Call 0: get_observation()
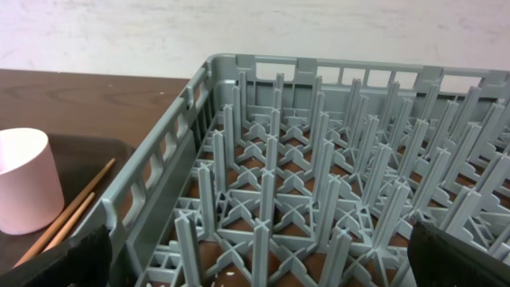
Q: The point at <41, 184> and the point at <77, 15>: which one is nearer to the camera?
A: the point at <41, 184>
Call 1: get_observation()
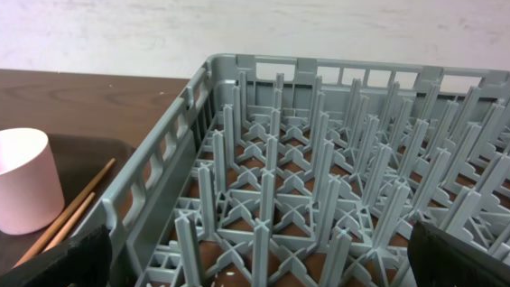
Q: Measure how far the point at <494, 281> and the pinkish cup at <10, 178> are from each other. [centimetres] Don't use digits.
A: thirty-one centimetres
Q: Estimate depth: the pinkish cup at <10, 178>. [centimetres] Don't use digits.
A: twenty-four centimetres
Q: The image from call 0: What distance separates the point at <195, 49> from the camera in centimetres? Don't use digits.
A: fifty-eight centimetres
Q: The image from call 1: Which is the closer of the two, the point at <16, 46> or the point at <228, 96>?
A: the point at <228, 96>
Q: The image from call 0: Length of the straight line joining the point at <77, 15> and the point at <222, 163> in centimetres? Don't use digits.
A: forty-nine centimetres
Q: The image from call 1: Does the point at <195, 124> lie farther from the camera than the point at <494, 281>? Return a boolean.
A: true
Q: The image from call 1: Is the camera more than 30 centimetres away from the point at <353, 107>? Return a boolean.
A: true
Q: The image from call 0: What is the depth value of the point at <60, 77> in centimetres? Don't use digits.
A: sixty-one centimetres
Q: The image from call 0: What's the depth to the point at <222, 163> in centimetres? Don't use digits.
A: thirty centimetres
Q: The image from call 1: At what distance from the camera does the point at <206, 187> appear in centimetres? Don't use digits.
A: twenty-five centimetres
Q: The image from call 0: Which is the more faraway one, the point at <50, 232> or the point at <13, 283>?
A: the point at <50, 232>
